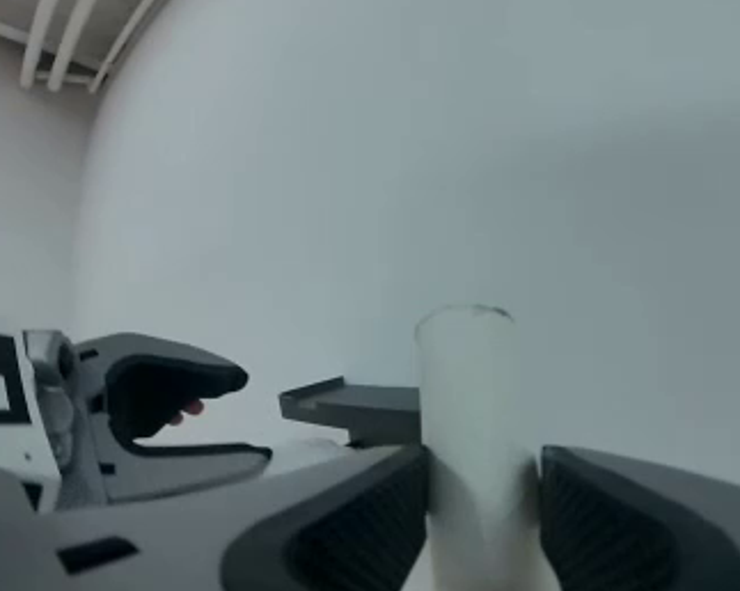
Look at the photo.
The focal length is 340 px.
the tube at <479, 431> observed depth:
105 mm
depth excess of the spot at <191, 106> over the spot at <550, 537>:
620 mm
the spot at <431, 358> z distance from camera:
119 mm
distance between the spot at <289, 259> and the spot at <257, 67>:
365 mm
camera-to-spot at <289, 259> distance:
450 mm
